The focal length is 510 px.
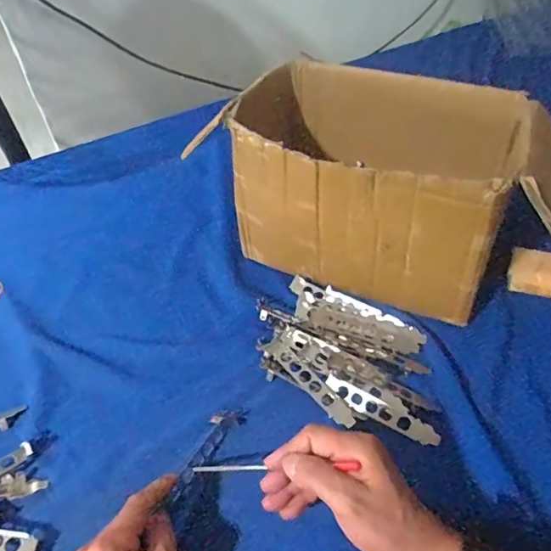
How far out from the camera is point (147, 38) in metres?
1.058

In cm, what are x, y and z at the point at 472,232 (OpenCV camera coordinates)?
(18.3, -4.0, 46.9)

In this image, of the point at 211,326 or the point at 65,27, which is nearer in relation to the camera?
the point at 211,326

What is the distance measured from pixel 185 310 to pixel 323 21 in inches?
43.12

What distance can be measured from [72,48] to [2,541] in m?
0.953

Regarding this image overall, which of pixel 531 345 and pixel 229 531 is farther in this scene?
pixel 531 345

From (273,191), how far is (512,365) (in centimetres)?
31.2

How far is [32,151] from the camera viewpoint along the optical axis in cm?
117.9

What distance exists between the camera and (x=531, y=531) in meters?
0.423

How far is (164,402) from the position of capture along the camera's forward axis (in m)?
0.525

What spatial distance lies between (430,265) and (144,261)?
0.378 metres

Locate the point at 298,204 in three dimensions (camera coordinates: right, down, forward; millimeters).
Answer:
(24, -75, 531)

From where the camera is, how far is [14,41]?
40.91 inches

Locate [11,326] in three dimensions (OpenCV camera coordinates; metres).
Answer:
(-0.319, 0.062, 0.628)

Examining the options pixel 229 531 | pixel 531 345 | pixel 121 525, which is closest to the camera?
pixel 121 525

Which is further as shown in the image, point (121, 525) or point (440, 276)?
point (440, 276)

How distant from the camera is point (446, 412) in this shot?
50.3 cm

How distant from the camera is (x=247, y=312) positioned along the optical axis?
1.959 feet

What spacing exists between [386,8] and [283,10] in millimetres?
277

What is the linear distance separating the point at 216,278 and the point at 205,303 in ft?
0.130

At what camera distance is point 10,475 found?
487 millimetres

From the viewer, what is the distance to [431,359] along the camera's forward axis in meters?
0.538

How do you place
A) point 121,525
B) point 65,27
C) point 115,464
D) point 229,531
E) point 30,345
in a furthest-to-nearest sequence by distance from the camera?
point 65,27, point 30,345, point 115,464, point 229,531, point 121,525
